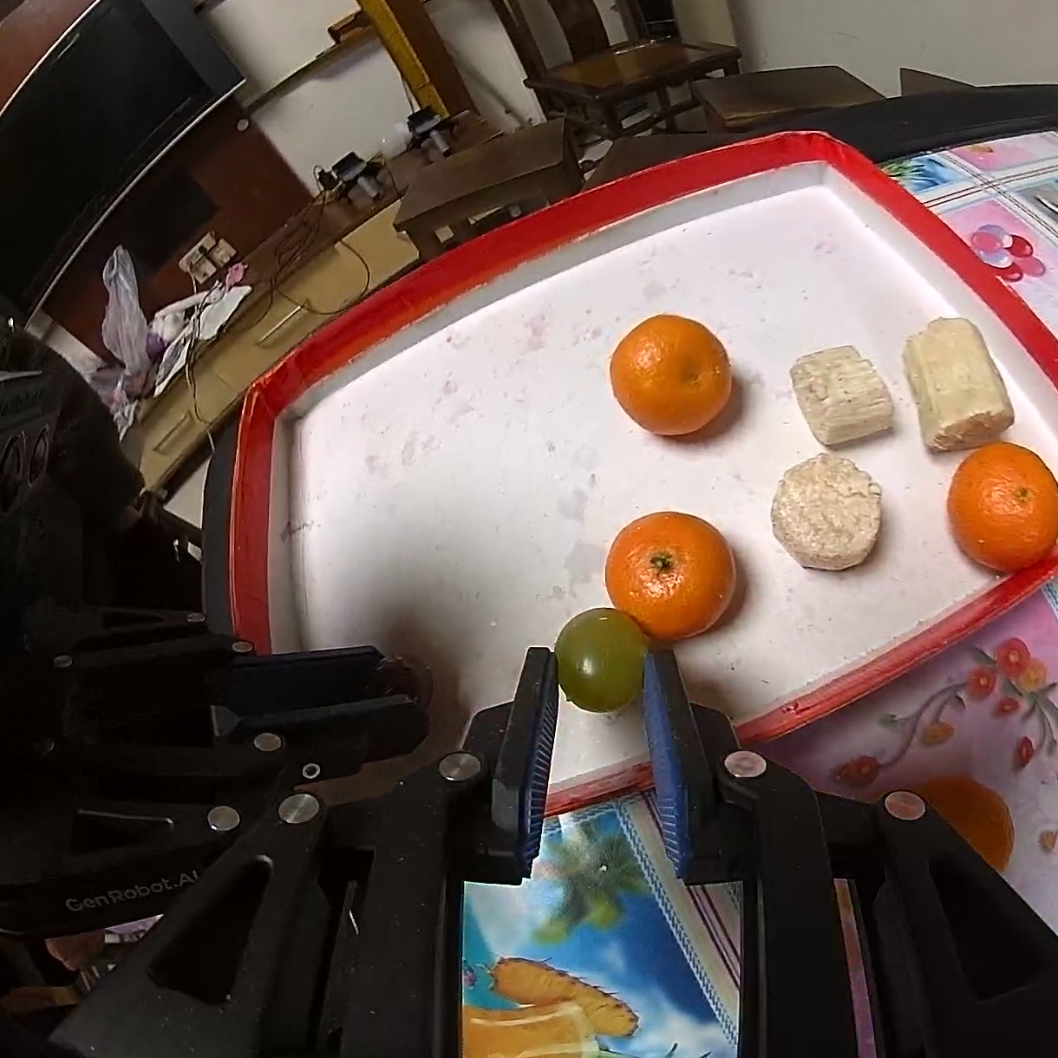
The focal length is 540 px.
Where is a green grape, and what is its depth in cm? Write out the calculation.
Location: (604, 644)
Edges: (592, 711), (606, 608)
Apparent size = √((606 - 592)² + (711 - 608)²) = 104 px
Actual size ≈ 2.6 cm
Distance = focal length · actual size / apparent size = 540 · 2.6 / 104 = 13.5 cm
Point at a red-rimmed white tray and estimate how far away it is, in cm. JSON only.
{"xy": [440, 465], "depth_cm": 19.3}
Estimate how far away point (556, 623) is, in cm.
15.9
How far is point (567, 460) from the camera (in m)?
0.179
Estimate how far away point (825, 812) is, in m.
0.070
